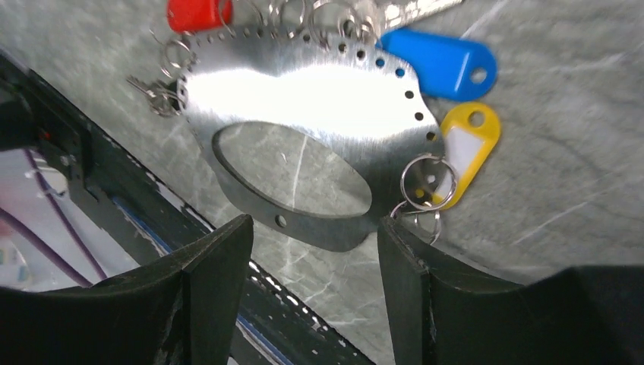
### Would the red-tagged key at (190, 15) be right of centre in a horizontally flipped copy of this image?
yes

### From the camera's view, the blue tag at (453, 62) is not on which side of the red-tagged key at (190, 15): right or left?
left

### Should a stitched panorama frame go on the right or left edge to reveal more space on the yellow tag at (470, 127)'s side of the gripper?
right

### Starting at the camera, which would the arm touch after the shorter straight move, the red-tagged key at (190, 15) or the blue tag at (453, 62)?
the blue tag

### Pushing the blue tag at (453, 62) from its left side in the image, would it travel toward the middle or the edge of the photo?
the edge

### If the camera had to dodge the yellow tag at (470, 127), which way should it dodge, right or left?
left

